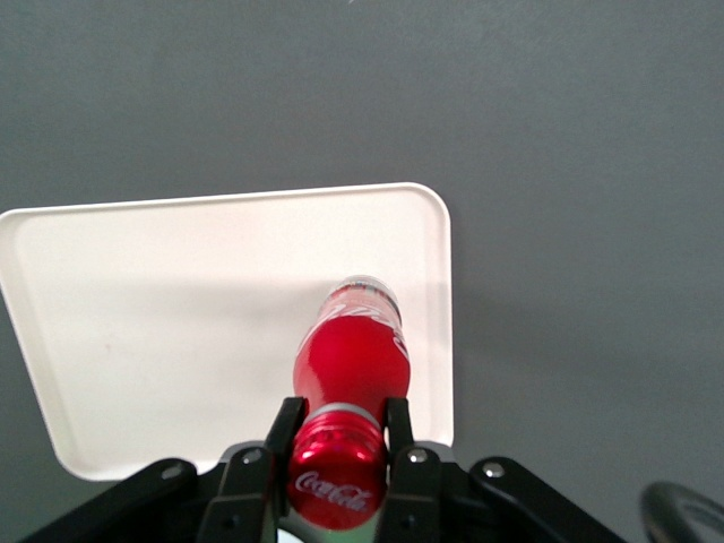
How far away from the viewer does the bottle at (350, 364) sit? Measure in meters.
0.155 meters or so.

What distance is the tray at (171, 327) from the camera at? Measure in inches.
I'd estimate 15.1 inches.

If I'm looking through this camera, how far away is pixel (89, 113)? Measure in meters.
Around 0.334 meters.

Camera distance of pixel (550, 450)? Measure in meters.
It's 0.420 meters away.

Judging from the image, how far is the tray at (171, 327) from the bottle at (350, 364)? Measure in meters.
Close to 0.282 meters.

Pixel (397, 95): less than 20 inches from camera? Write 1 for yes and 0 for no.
1

